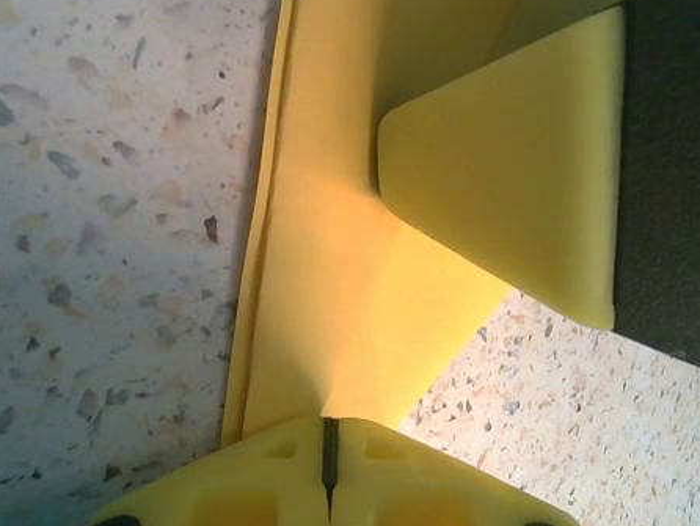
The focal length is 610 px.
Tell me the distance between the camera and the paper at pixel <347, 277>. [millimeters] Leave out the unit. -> 95
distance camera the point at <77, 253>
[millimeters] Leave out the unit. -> 69
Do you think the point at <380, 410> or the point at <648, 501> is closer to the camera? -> point at <380, 410>
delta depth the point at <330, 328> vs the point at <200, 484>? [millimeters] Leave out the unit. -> 24
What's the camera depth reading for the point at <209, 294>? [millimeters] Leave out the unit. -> 81
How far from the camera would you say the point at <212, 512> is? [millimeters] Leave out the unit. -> 71
